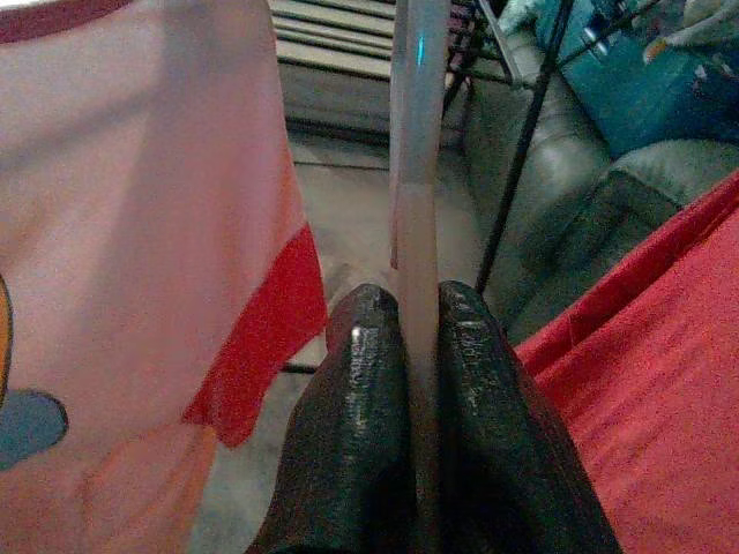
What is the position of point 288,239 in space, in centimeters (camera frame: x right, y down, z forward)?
(-4.8, -1.9, 28.0)

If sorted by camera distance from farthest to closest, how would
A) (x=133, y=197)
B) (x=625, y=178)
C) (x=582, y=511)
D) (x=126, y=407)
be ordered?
(x=625, y=178)
(x=126, y=407)
(x=133, y=197)
(x=582, y=511)

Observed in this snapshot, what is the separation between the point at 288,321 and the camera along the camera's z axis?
322mm

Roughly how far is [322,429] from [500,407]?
23 millimetres

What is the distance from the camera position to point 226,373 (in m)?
0.30

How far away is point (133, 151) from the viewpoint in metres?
0.18

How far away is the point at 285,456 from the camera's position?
0.06m

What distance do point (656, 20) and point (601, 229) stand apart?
1.008 feet

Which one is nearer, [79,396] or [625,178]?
[79,396]

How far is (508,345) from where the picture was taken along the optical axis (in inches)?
2.79

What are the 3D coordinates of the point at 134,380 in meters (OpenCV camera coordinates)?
(-0.120, 0.056, 0.239)

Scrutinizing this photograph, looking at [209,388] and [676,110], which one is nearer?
[209,388]

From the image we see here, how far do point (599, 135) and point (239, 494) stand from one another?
816mm

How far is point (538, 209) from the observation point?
736mm

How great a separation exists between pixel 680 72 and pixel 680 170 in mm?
161

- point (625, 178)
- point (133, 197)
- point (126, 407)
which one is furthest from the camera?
point (625, 178)

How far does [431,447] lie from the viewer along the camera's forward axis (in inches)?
2.72

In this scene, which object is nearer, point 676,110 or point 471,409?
point 471,409

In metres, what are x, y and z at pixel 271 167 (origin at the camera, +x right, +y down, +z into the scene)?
(-0.050, -0.053, 0.241)

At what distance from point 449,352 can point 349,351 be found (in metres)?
0.01

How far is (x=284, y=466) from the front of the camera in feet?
0.20

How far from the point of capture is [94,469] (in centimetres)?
26.3

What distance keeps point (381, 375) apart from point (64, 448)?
0.24 meters
